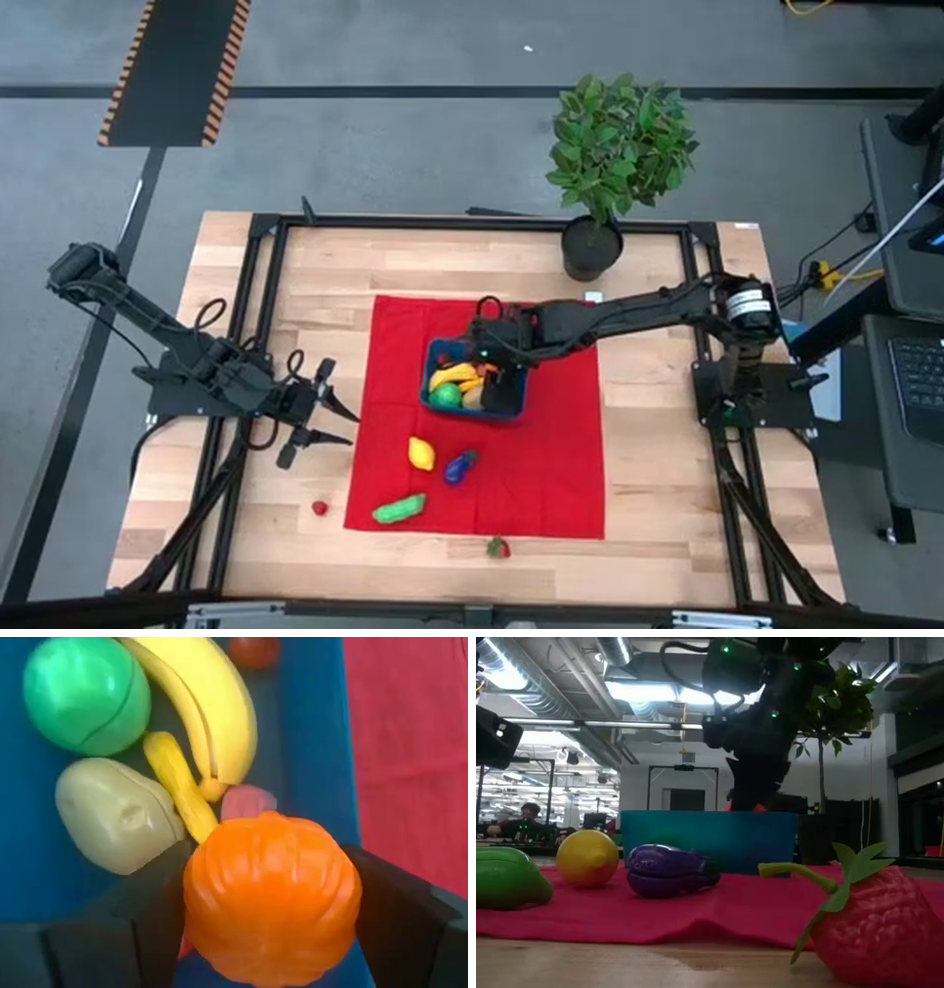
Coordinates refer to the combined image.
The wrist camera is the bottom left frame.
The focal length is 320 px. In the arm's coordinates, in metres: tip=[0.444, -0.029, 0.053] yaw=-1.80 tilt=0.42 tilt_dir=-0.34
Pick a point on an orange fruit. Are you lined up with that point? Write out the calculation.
Orange fruit: at (271, 895)
Spot straight below the gripper: (267, 864)
Gap right in the picture: about -0.003 m
Gap up in the picture: about -0.005 m
Picture right, in the arm's axes = (cos(yaw), sin(yaw)) = (cos(-1.80), sin(-1.80)) = (-0.227, -0.974)
Picture up, in the arm's axes = (-sin(yaw), cos(yaw)) = (0.974, -0.227)
Move = gap right * picture right + gap up * picture up = -0.003 * (-0.227, -0.974) + (-0.005) * (0.974, -0.227) = (-0.004, 0.004) m
Target = tip + move = (0.444, -0.029) + (-0.004, 0.004) = (0.440, -0.025) m
Length of the move = sqrt((-0.004)^2 + 0.004^2) = 0.006 m
Lined up (within 0.02 m)? 0.006 < 0.02, so yes
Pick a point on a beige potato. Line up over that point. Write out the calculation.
Beige potato: at (116, 816)
Spot straight below the gripper: (267, 864)
Gap right in the picture: about -0.058 m
Gap up in the picture: about 0.017 m
Picture right, in the arm's axes = (cos(yaw), sin(yaw)) = (cos(-1.80), sin(-1.80)) = (-0.227, -0.974)
Picture up, in the arm's axes = (-sin(yaw), cos(yaw)) = (0.974, -0.227)
Move = gap right * picture right + gap up * picture up = -0.058 * (-0.227, -0.974) + 0.017 * (0.974, -0.227) = (0.030, 0.053) m
Target = tip + move = (0.444, -0.029) + (0.030, 0.053) = (0.474, 0.024) m
Length of the move = sqrt(0.030^2 + 0.053^2) = 0.061 m
Already lined up (within 0.02 m)? 0.061 >= 0.02, so no
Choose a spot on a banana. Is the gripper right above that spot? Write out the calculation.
Banana: at (209, 709)
Spot straight below the gripper: (267, 864)
Gap right in the picture: about -0.021 m
Gap up in the picture: about 0.064 m
Picture right, in the arm's axes = (cos(yaw), sin(yaw)) = (cos(-1.80), sin(-1.80)) = (-0.227, -0.974)
Picture up, in the arm's axes = (-sin(yaw), cos(yaw)) = (0.974, -0.227)
Move = gap right * picture right + gap up * picture up = -0.021 * (-0.227, -0.974) + 0.064 * (0.974, -0.227) = (0.067, 0.006) m
Target = tip + move = (0.444, -0.029) + (0.067, 0.006) = (0.511, -0.023) m
Length of the move = sqrt(0.067^2 + 0.006^2) = 0.067 m
Lined up (within 0.02 m)? 0.067 >= 0.02, so no
